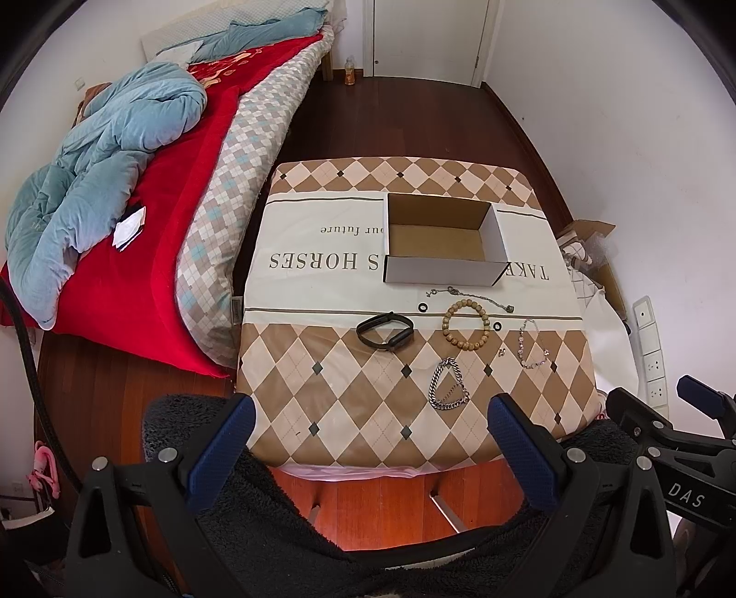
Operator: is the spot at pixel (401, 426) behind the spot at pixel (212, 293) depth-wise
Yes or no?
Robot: no
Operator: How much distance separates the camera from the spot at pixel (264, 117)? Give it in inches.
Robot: 24.4
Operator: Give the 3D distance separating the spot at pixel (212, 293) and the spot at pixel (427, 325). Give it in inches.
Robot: 14.1
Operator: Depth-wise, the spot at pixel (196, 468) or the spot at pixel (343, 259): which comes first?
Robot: spot at pixel (196, 468)
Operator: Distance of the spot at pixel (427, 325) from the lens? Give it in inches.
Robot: 15.7
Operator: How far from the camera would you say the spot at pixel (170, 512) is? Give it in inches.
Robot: 1.6
